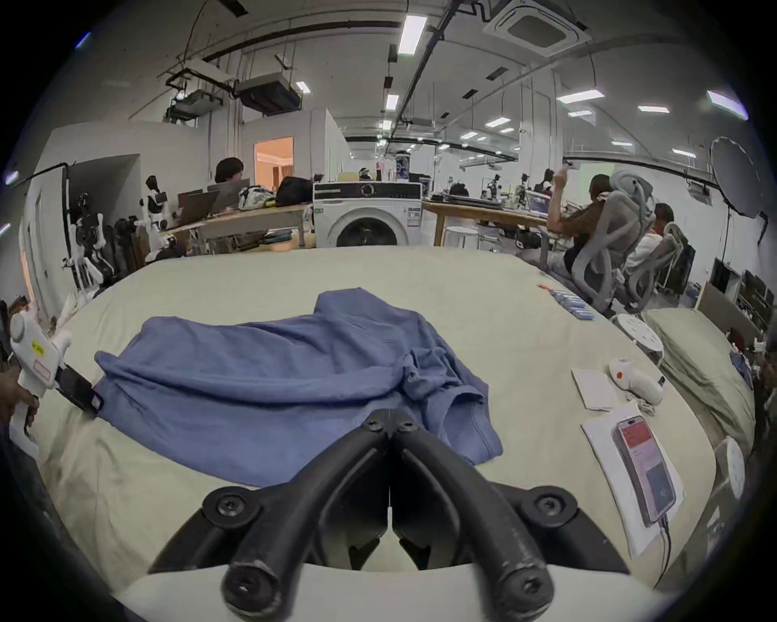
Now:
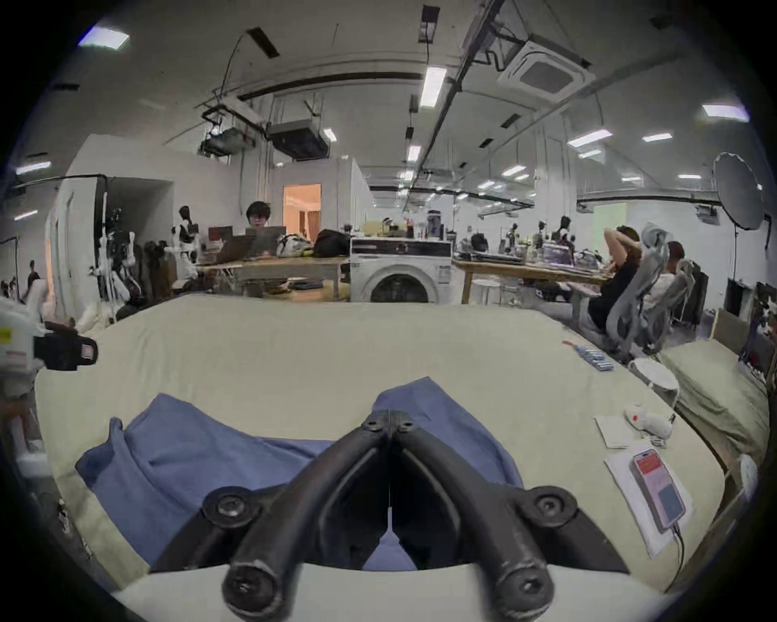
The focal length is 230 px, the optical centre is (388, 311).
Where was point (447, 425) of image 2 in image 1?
[383, 370]
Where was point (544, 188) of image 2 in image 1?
[529, 142]
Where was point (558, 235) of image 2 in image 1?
[541, 187]
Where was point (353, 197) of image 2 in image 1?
[328, 148]
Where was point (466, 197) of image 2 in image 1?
[448, 148]
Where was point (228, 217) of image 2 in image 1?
[197, 181]
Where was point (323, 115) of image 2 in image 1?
[295, 67]
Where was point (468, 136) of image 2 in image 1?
[450, 86]
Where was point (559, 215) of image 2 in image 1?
[544, 168]
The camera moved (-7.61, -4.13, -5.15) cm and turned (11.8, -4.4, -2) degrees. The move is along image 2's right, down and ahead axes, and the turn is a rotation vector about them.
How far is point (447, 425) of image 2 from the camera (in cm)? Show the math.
Same point in image 1: (383, 370)
Lens distortion: too large to triangulate
Estimated depth ~ 30.5 cm
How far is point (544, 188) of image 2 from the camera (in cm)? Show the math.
Same point in image 1: (529, 142)
Lens distortion: too large to triangulate
Estimated depth ~ 477.2 cm
